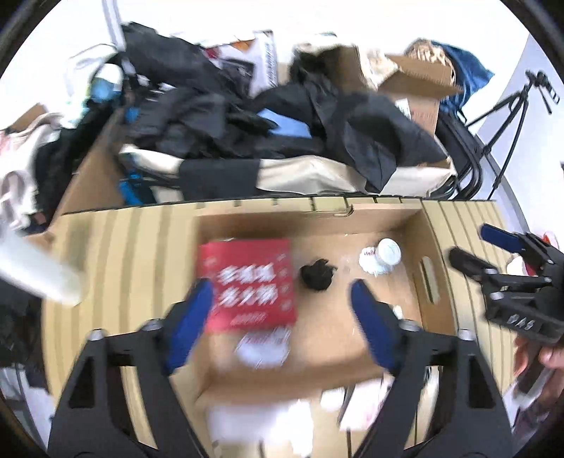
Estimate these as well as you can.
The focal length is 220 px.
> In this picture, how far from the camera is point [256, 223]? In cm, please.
Roughly 26.8 cm.
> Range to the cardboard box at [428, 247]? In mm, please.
The depth is 258 mm.
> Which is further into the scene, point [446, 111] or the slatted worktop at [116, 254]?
The more distant is point [446, 111].
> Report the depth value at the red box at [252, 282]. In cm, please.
That's 23.9 cm.
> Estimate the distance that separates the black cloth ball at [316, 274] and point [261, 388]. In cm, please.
Estimated: 15.3 cm.
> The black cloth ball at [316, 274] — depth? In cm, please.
25.6 cm from the camera.
